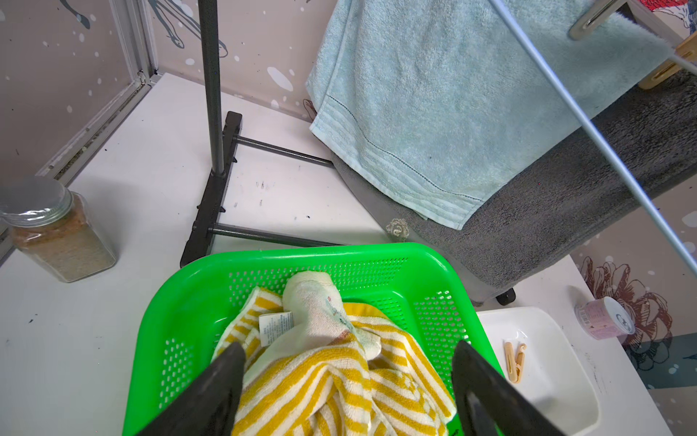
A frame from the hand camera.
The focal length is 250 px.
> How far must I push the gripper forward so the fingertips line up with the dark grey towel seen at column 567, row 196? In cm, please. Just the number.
20.9
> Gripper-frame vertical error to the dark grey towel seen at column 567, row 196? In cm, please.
2.8 down
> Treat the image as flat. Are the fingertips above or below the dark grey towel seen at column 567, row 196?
below
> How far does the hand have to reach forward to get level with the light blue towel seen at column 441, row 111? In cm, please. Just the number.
26.0
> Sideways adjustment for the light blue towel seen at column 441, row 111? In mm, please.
116 to the right
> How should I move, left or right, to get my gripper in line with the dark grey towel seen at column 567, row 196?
right
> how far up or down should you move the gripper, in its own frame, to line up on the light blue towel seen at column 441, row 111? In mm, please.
57 up
